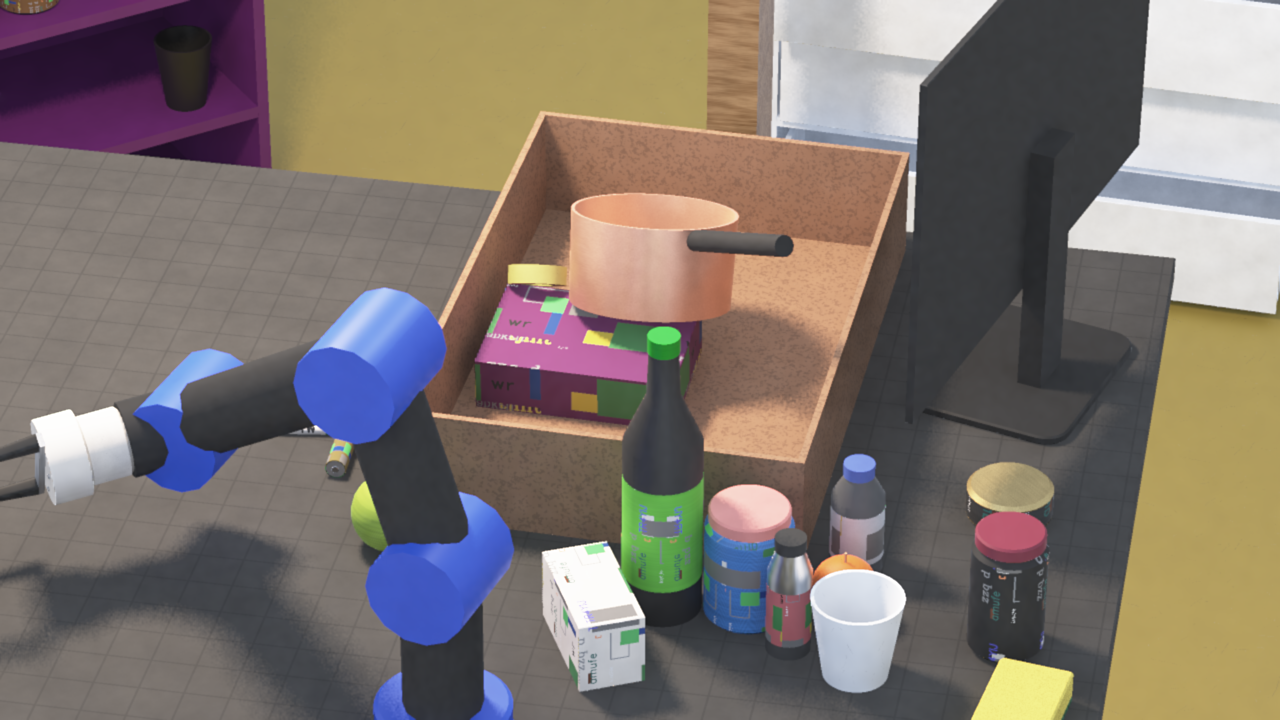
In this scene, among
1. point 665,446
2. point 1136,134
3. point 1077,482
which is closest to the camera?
point 665,446

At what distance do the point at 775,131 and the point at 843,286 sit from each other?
5.656 ft

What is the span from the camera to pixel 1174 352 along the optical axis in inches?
246.35

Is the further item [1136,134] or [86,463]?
[1136,134]

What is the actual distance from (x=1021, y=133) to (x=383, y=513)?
0.826 meters

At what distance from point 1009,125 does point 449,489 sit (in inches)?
29.32

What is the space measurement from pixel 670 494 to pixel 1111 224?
2250 millimetres

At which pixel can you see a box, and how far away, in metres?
(570,358), 4.529 metres

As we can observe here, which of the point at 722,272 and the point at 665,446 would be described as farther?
the point at 722,272

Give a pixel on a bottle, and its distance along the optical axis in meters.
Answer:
(663, 493), 4.165 meters

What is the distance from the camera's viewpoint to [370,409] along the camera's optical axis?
12.732 ft

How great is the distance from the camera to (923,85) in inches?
162.41

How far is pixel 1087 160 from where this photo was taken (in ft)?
15.167

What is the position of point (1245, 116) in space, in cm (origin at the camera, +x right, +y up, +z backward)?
(83.7, 33.7, -624.4)

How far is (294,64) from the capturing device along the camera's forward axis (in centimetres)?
693.8

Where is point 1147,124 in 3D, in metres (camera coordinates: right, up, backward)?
(0.707, 0.328, -6.290)

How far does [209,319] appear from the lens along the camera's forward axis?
4.701 meters

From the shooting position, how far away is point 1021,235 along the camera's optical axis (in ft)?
14.716

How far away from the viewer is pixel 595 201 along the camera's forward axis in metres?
4.627
